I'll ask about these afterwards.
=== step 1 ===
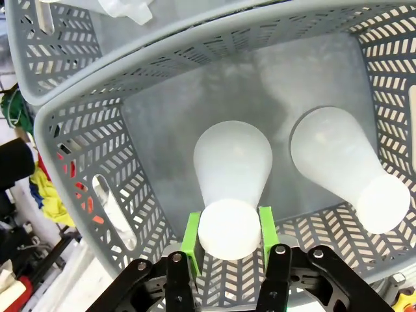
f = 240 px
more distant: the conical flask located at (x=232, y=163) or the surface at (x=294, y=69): the surface at (x=294, y=69)
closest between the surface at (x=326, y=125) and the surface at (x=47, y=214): the surface at (x=326, y=125)
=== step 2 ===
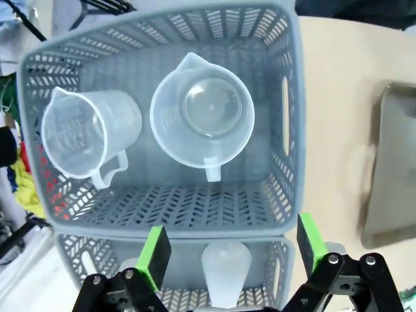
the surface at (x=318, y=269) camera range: 8.2 centimeters
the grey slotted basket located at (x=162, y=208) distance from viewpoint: 28.4 centimeters
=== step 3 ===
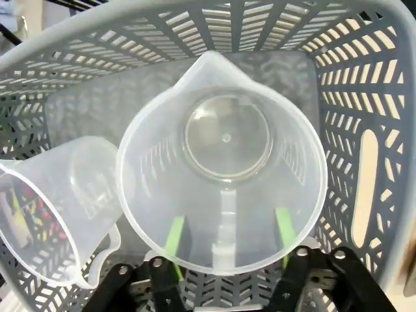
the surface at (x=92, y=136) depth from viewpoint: 20.2 centimeters
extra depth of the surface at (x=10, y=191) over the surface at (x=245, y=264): 3.1 centimeters
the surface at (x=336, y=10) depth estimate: 8.0 centimeters
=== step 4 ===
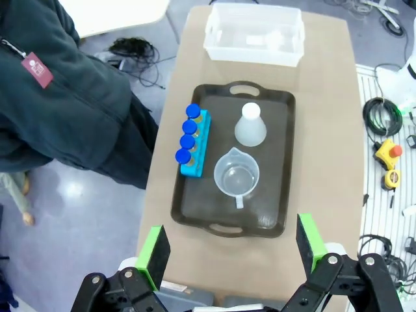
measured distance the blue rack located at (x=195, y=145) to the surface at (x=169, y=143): 11.8 centimeters
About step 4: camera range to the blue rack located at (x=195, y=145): 57.3 centimeters
